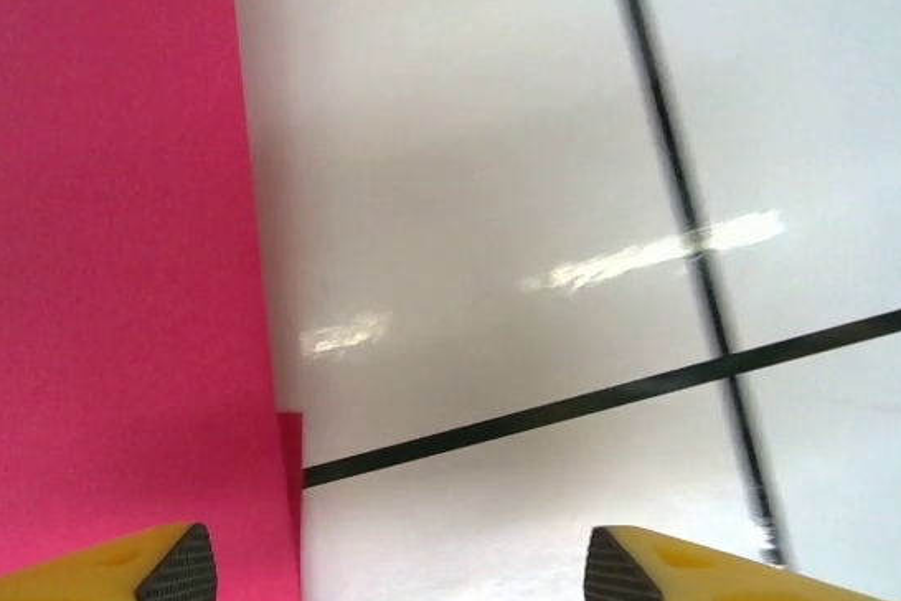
Q: From where the fingers are now, what move reaches the magenta sheet seen at <48, 248>? Give all three directions. Measure in metres. Number only. Positive means right and down and forward.
A: (-0.068, -0.028, +0.050)
